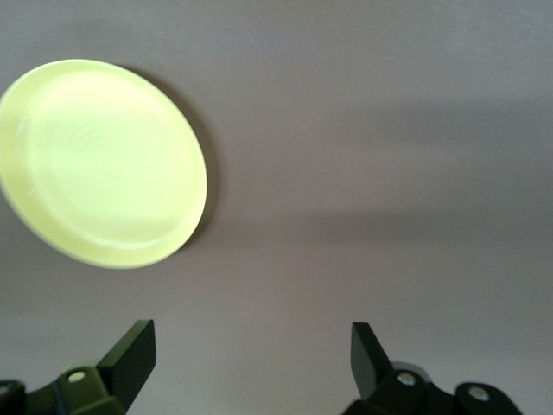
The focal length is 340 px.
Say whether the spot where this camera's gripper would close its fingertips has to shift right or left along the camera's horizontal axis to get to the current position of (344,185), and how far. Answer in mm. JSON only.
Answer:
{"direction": "right", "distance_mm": 70}

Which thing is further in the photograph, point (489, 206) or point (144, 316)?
point (144, 316)

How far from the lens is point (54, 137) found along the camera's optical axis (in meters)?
0.293

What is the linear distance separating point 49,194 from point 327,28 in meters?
0.289

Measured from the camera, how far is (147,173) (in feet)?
0.988

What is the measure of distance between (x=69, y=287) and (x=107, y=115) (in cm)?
20.1

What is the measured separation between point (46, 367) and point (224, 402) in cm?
22.5

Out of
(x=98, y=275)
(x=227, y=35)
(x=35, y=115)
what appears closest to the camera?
(x=227, y=35)

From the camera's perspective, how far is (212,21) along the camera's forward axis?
0.255 meters

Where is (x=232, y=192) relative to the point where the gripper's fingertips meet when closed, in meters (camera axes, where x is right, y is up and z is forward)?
(-0.031, 0.075, 0.145)

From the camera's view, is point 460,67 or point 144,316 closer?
point 460,67

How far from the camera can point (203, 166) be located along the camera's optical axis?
0.931ft

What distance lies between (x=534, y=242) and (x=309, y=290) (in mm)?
218

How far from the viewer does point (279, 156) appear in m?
0.294

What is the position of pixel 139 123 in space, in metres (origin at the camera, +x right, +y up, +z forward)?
(-0.119, 0.073, 0.284)

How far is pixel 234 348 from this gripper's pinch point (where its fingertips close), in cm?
24.4

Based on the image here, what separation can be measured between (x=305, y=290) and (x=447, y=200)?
0.162 m

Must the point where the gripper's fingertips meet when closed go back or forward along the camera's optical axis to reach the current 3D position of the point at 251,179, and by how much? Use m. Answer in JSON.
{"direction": "forward", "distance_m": 0.139}

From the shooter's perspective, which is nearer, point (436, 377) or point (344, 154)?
point (344, 154)

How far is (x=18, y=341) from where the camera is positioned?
1.302 ft

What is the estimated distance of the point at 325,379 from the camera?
0.394 m

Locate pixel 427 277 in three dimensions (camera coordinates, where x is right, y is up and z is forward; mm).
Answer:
(149, -69, 333)

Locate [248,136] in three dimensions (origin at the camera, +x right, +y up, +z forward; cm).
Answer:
(-2.6, 6.2, 28.8)

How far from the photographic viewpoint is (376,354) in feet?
0.393

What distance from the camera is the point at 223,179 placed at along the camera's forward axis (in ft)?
0.999

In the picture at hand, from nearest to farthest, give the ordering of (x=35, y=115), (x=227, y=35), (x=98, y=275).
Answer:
1. (x=227, y=35)
2. (x=35, y=115)
3. (x=98, y=275)

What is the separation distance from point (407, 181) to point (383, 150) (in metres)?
0.036
